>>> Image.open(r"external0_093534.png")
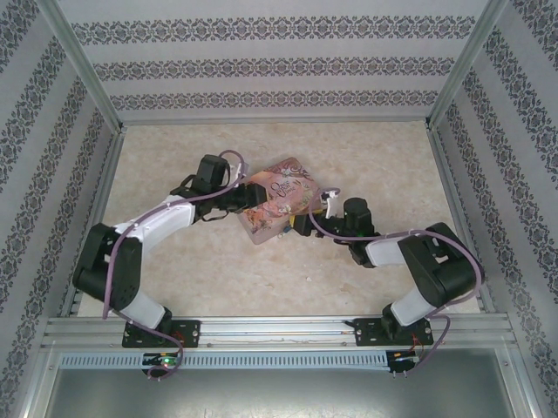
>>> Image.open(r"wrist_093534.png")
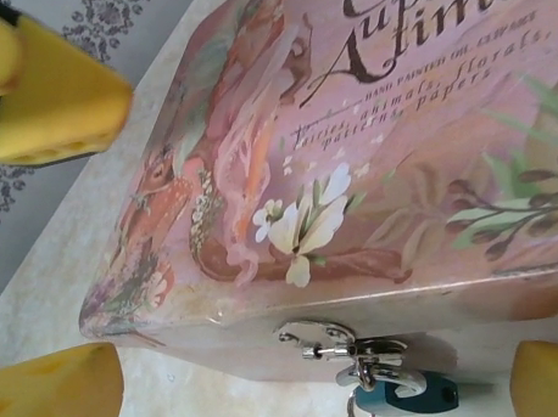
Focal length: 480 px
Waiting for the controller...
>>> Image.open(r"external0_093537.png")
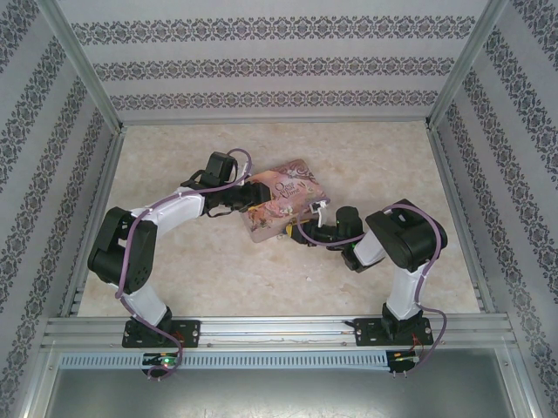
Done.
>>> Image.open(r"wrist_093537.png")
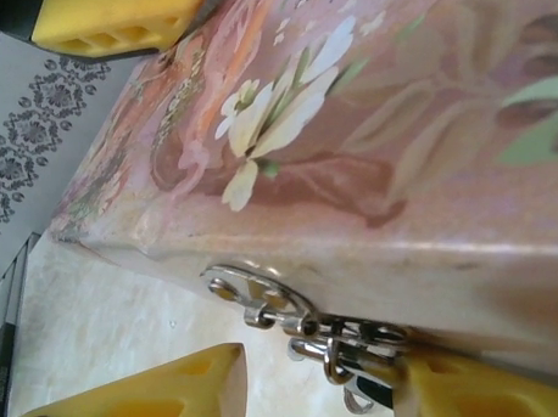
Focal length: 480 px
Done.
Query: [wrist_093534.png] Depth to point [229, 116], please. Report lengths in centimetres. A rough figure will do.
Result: 18 centimeters
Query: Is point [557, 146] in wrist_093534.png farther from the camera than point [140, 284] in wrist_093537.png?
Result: no
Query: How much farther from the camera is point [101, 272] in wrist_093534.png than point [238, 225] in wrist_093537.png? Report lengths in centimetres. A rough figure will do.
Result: 13 centimeters
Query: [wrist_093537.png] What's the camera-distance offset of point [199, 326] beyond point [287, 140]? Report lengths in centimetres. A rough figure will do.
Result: 16 centimeters
